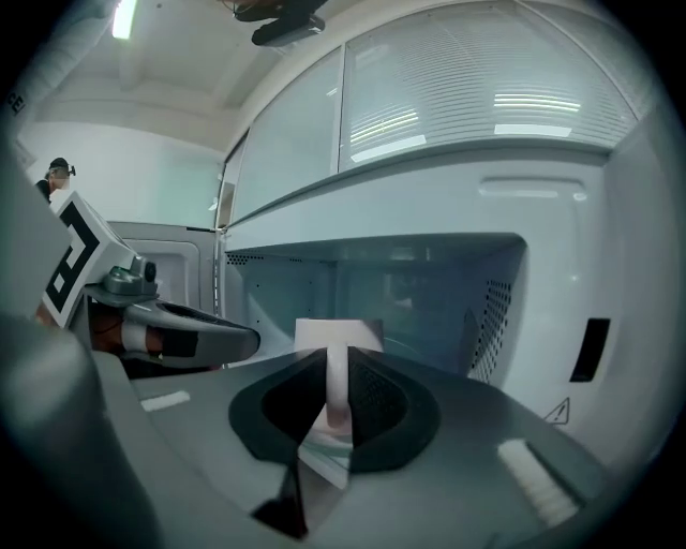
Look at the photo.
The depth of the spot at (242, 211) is one hundred seven centimetres.
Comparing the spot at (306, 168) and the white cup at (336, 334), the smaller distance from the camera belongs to the white cup at (336, 334).
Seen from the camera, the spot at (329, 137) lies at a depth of fifty-six centimetres.
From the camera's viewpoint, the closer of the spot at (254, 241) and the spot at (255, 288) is the spot at (254, 241).
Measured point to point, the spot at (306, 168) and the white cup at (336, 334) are seventy-four centimetres apart.
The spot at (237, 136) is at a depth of one hundred fifty-eight centimetres.
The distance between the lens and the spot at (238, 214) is one hundred thirteen centimetres.
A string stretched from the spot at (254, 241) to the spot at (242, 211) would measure one hundred nineteen centimetres.
